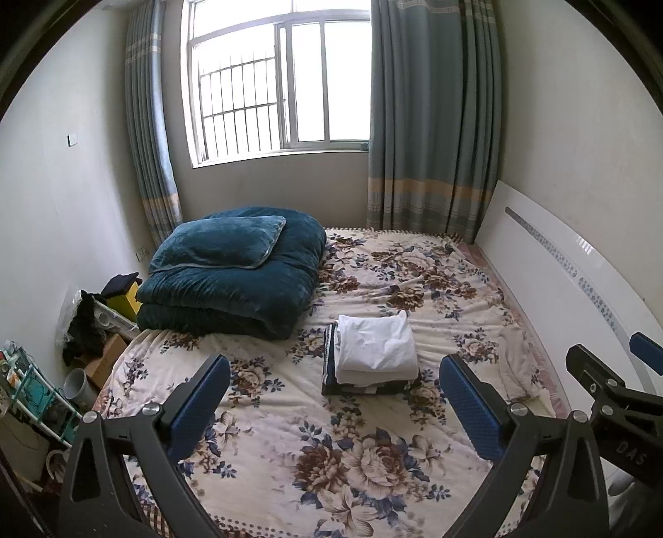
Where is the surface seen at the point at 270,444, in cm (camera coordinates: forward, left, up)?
(55.8, 16.2, -43.4)

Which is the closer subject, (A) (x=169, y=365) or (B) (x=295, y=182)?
(A) (x=169, y=365)

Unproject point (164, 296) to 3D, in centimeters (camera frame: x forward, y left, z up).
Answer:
(86.9, 67.8, -6.3)

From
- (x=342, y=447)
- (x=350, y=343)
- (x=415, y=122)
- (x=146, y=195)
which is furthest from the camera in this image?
(x=146, y=195)

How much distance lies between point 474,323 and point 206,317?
101.3cm

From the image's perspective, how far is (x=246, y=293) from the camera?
82.3 cm

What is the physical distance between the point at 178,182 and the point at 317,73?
154.8 centimetres

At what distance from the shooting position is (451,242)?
138.6 centimetres

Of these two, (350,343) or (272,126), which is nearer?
(350,343)

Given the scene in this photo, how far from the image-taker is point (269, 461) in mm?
518

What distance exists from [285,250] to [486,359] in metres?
0.915

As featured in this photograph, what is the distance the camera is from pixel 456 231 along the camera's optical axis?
153.1cm

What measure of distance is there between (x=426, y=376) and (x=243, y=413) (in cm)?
56.2

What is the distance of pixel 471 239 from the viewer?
149.1cm

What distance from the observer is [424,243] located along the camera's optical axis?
1371 millimetres

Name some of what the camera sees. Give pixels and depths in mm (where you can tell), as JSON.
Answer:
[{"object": "pillow", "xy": [219, 243], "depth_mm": 1051}, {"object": "white folded garment", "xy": [375, 346], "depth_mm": 676}, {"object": "white headboard", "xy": [560, 282]}, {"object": "floral bedspread", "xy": [290, 447], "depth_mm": 555}]

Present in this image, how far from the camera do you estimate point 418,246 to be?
1.345 metres

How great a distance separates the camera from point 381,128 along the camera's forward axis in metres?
1.475
